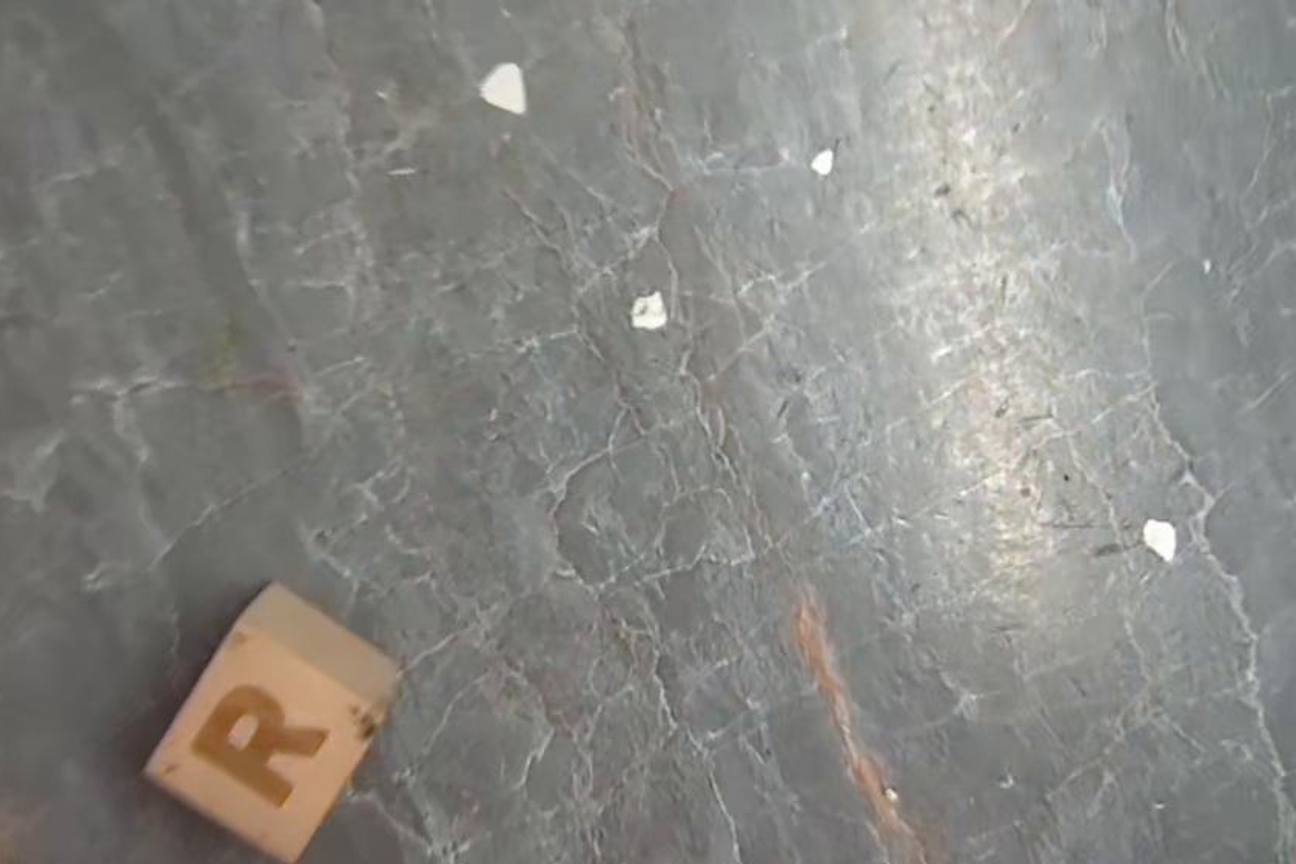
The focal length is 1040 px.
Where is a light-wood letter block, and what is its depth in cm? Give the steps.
Location: (265, 741)
Edge pixels: (202, 674), (353, 771)
Size in the image = sqrt((353 - 202)^2 + (771 - 674)^2) = 179 px
Actual size: about 3.0 cm
Depth = focal length * actual size / size in the image = 1040 * 3.0 / 179 = 17.4 cm
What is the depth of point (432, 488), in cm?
20.4
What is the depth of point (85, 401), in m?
0.20
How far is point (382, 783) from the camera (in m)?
0.21
